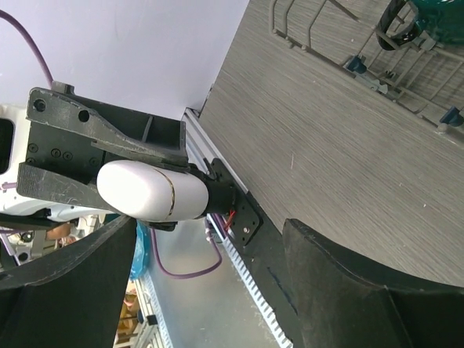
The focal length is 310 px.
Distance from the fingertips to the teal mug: 257 mm.
